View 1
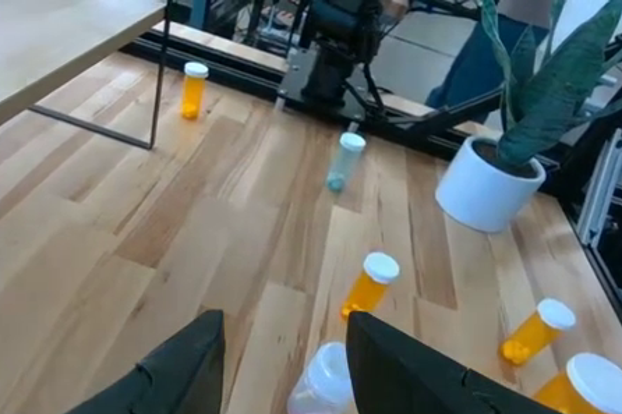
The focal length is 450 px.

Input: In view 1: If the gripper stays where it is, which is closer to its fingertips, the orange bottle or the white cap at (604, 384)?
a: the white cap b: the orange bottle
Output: b
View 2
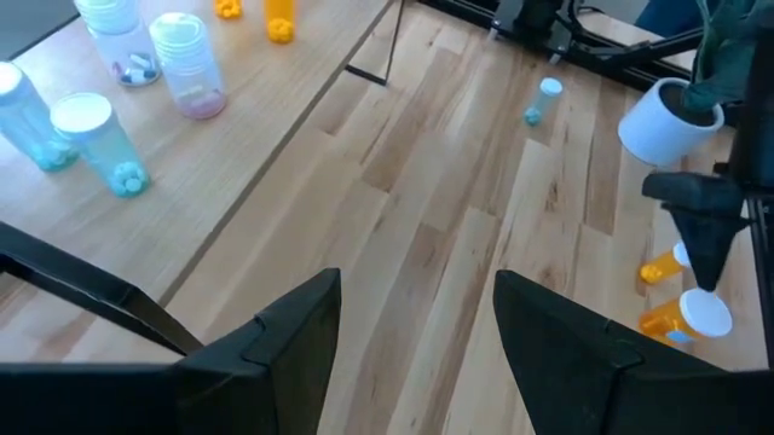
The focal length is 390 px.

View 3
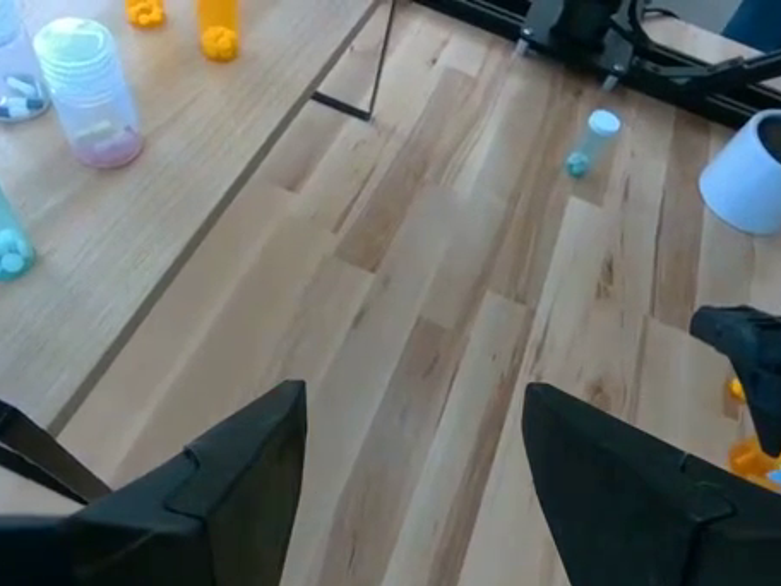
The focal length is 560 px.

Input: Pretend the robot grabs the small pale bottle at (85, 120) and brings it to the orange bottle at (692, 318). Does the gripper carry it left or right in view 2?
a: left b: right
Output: b
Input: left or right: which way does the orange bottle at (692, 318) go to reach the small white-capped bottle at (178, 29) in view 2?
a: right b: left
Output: b
